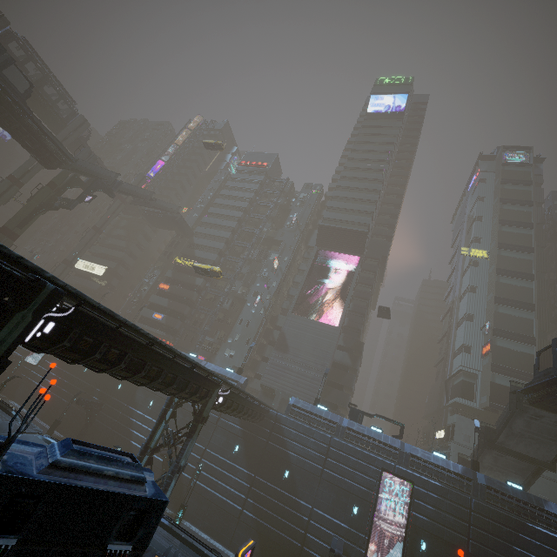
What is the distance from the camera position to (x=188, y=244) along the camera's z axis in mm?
64625

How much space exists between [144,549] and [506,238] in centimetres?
6787

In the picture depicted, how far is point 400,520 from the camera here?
23.7 m

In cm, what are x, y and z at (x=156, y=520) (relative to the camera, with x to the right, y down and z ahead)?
(-209, 414, 476)

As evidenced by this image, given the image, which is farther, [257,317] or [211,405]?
[257,317]

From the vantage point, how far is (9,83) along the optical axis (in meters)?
31.0

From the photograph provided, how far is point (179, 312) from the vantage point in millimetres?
51750

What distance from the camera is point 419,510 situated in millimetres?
23562

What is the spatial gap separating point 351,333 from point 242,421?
2456 cm

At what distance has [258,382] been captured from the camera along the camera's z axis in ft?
151

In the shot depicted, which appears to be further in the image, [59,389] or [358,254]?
[358,254]

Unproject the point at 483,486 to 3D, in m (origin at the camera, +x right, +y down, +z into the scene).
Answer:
(17.51, 17.81, 23.80)

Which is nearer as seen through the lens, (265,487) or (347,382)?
(265,487)

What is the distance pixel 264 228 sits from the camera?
6225 cm

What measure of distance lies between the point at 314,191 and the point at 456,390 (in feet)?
157

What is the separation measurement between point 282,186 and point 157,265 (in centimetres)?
3356

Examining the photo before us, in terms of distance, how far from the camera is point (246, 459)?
93.2 ft

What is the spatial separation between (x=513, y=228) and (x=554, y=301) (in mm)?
17955

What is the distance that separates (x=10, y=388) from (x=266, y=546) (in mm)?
40268

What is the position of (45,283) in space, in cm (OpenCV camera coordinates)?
(-707, 15, 846)

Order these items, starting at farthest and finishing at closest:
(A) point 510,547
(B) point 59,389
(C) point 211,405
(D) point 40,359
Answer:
1. (D) point 40,359
2. (B) point 59,389
3. (A) point 510,547
4. (C) point 211,405

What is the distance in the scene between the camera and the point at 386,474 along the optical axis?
82.8 feet

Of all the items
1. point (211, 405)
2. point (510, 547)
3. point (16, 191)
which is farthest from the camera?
point (16, 191)
